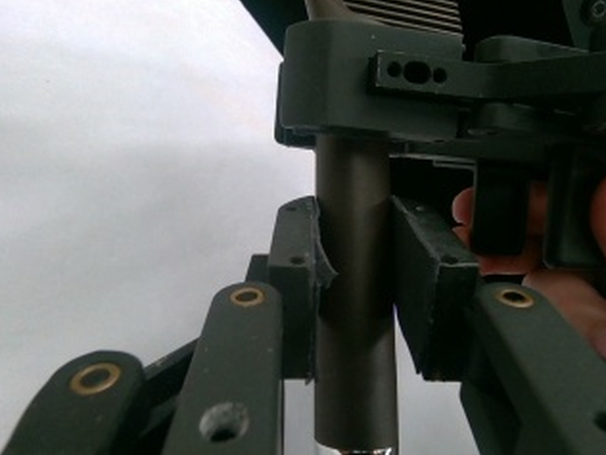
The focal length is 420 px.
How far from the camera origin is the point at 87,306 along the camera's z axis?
5.51 inches

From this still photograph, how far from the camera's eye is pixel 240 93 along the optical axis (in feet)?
0.96

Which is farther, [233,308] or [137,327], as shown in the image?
[137,327]

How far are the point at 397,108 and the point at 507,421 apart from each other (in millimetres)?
56

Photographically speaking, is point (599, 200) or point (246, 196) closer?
point (599, 200)

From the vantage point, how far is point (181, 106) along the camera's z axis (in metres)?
0.24

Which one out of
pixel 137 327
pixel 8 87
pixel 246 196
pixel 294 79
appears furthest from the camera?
pixel 246 196

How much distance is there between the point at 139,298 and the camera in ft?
0.50

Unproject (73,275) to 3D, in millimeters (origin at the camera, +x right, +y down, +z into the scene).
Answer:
(-78, 16, 143)

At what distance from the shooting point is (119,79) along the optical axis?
0.712 ft

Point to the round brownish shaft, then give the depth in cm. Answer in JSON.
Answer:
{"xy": [351, 287], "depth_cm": 8.9}

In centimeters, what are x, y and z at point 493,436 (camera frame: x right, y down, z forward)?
(3.0, 3.3, 6.5)

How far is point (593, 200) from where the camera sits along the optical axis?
0.10m

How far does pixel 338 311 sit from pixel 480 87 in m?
0.05

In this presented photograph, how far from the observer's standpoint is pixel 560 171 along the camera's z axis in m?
0.10

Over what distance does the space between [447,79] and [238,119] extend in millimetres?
211

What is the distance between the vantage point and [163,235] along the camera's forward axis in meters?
0.18

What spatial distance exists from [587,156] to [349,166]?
61mm
